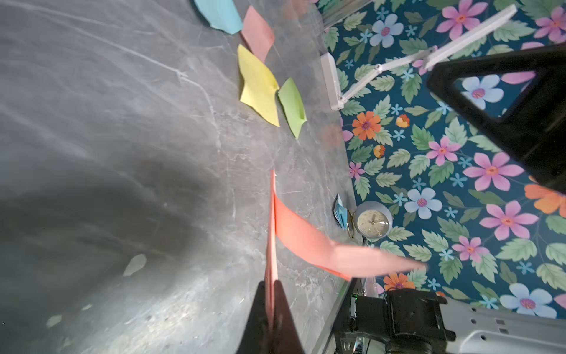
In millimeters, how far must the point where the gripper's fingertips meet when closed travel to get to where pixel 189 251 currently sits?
81

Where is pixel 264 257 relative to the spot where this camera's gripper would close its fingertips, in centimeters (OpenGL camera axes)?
(-1.0, -3.1, -12.0)

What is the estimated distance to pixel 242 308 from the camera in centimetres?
17.8

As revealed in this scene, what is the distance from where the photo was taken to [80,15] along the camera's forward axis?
0.115 m

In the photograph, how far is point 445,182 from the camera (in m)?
0.564

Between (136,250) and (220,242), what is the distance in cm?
6.4

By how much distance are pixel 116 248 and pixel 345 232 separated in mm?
459

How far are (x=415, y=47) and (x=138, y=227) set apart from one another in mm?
776

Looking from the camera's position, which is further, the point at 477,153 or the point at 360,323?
the point at 477,153

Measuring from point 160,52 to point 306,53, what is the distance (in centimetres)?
38.7

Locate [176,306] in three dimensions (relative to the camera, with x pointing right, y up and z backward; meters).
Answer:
(-0.065, -0.080, -0.132)

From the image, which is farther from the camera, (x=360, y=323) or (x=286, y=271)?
(x=360, y=323)

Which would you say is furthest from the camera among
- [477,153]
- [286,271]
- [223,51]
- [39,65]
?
[477,153]

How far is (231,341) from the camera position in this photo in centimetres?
16.3

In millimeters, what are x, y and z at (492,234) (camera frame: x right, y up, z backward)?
(578, -139, -520)

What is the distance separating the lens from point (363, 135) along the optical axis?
668 millimetres

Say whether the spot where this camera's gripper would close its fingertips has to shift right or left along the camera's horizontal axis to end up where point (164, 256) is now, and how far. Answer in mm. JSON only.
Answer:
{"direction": "left", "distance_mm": 73}

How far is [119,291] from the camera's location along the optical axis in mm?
109

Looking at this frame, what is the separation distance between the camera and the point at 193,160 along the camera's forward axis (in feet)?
0.530

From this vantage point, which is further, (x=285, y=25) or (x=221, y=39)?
(x=285, y=25)

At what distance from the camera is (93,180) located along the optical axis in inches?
4.23

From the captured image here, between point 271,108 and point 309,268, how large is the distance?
22.8cm

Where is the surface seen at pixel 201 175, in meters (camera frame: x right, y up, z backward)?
(-0.061, 0.003, -0.166)

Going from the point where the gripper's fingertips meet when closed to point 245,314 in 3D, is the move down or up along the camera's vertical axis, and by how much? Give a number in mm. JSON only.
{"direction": "down", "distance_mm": 66}

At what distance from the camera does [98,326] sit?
0.100 meters

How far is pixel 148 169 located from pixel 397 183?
27.14 inches

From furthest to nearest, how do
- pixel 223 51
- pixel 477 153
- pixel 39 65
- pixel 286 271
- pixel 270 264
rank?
pixel 477 153, pixel 286 271, pixel 223 51, pixel 39 65, pixel 270 264
